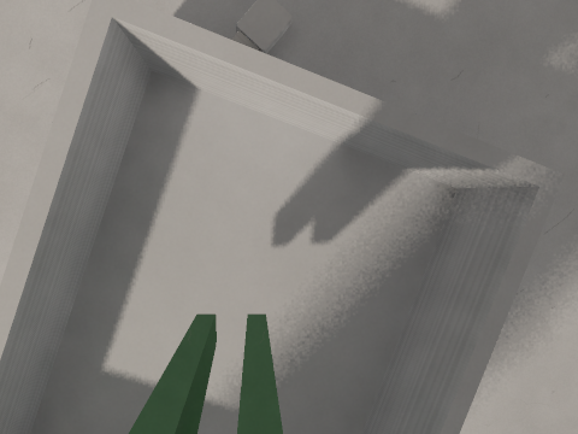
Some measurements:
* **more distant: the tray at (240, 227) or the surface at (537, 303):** The surface at (537, 303)
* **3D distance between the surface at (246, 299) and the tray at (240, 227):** 35 mm
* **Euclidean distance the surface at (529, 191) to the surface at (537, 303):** 86 mm
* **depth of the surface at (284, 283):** 149 mm
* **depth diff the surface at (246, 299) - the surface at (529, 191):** 26 mm
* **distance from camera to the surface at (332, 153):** 148 mm
